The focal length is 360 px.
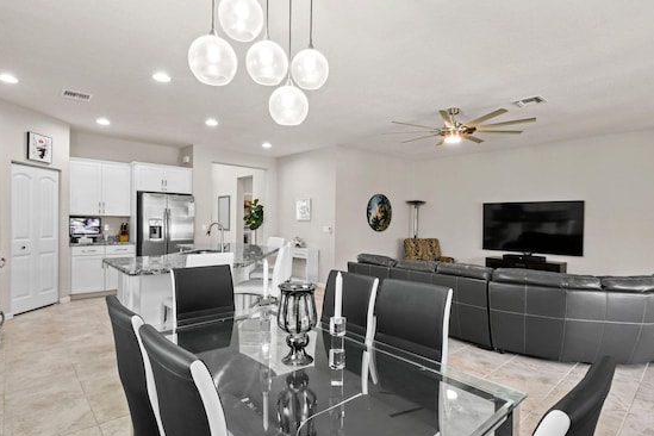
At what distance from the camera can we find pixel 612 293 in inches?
120

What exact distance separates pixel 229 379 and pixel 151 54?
9.24ft

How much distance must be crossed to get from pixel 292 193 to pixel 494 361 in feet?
16.7

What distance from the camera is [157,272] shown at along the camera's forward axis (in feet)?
9.35

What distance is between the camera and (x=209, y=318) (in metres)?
2.27

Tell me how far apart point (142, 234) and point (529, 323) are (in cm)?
552

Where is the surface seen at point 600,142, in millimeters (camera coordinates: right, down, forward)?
(4327, -1192, 5815)

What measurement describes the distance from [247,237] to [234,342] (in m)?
7.61

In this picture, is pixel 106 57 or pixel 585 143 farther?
pixel 585 143

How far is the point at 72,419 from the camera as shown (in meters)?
2.25

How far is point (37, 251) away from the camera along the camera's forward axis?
15.6 feet

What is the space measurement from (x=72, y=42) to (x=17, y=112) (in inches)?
97.6

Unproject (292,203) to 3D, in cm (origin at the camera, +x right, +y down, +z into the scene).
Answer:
(-73, -30, 746)

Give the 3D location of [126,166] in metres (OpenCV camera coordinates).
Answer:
(-3.35, -0.86, 5.96)

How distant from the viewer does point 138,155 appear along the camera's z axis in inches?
252

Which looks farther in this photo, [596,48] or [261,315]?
[596,48]

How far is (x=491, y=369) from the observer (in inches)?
122

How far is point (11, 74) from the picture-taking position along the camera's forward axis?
351 cm

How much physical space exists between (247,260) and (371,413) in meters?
2.50

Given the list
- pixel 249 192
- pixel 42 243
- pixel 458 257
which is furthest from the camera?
pixel 249 192

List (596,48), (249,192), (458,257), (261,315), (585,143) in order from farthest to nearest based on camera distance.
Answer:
(249,192) > (458,257) > (585,143) > (596,48) > (261,315)

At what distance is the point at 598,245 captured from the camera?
581 centimetres

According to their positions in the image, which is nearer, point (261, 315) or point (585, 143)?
point (261, 315)
